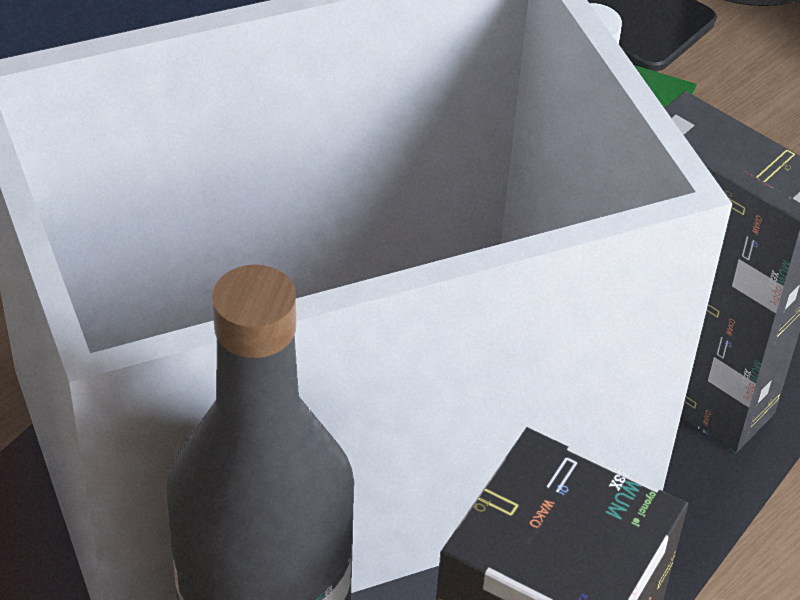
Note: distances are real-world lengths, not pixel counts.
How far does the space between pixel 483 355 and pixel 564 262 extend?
6.0 centimetres

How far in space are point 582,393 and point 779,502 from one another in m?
0.164

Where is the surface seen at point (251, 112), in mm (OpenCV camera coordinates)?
(-75, -95, 928)

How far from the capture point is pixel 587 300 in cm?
82.4

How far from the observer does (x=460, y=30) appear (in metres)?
0.942

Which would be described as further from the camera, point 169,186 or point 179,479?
point 169,186

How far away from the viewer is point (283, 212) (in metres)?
0.990

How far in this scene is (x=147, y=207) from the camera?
0.948 meters

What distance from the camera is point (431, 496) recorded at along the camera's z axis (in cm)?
89.2

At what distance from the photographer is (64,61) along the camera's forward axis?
860 millimetres

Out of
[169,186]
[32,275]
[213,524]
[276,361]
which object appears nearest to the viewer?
[276,361]

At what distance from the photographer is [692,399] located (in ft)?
3.265

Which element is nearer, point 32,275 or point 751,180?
point 32,275

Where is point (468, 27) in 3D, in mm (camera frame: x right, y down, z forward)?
(35, -140, 942)

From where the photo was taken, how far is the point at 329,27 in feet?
2.973

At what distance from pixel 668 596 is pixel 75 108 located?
0.384m

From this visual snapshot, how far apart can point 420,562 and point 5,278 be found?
25.2 cm

